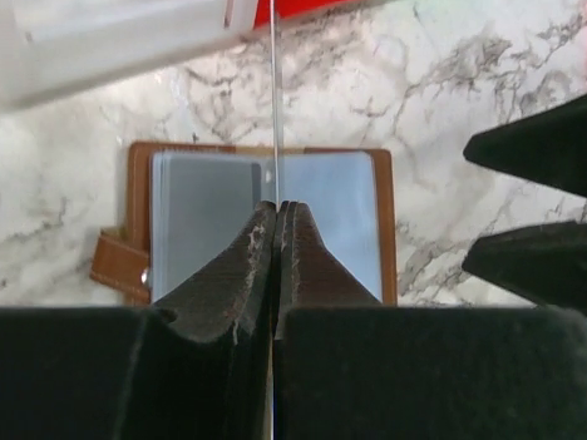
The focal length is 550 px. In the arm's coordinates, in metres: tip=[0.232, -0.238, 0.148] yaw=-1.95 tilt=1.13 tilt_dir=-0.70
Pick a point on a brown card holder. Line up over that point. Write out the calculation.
Brown card holder: at (118, 267)
Spot straight below the gripper: (139, 222)
Error right in the image: about -0.009 m
Error up in the image: about -0.021 m
Image right, in the arm's axes = (cos(yaw), sin(yaw)) = (cos(-1.95), sin(-1.95)) = (-0.370, -0.929)
Image up, in the arm's axes = (-sin(yaw), cos(yaw)) = (0.929, -0.370)
Move = error right * image right + error up * image up = -0.009 * (-0.370, -0.929) + (-0.021) * (0.929, -0.370) = (-0.016, 0.016) m
Goal = tip + move = (0.232, -0.238) + (-0.016, 0.016) = (0.216, -0.222) m
Distance to move = sqrt((-0.016)^2 + 0.016^2) = 0.023 m
Lined up before the move (within 0.02 m)? 0.023 >= 0.02, so no
